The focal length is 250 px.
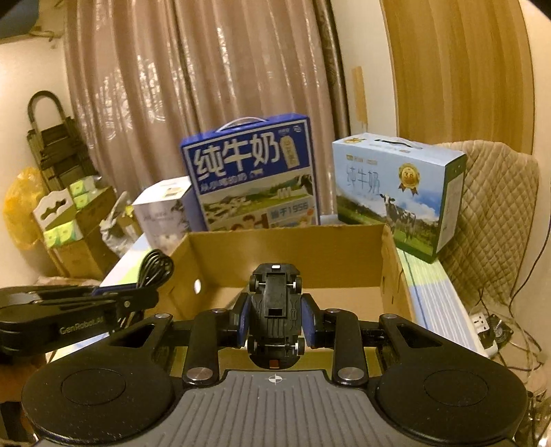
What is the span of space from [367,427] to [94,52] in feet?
6.854

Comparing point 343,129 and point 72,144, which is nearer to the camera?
point 343,129

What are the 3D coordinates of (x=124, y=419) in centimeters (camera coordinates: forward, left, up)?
(3.6, 3.1, -3.7)

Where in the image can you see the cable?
[155, 272]

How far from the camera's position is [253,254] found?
431 mm

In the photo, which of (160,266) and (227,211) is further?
(227,211)

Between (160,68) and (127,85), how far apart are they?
0.269 meters

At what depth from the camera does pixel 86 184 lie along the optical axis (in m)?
1.169

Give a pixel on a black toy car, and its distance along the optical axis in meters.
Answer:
[276,303], 0.132 meters

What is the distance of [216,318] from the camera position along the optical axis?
0.298 feet

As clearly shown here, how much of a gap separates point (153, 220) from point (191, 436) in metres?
0.519

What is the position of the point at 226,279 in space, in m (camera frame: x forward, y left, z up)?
(0.476, 0.092, -0.077)

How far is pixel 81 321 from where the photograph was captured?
0.384 ft

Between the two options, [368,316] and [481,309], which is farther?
[481,309]

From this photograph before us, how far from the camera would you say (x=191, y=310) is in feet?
1.388

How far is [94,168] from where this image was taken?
1.600 metres

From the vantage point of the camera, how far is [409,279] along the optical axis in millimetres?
425

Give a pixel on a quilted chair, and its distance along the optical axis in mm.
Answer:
(489,213), 526 mm

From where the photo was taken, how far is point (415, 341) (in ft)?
0.239

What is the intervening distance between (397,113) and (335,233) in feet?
1.222
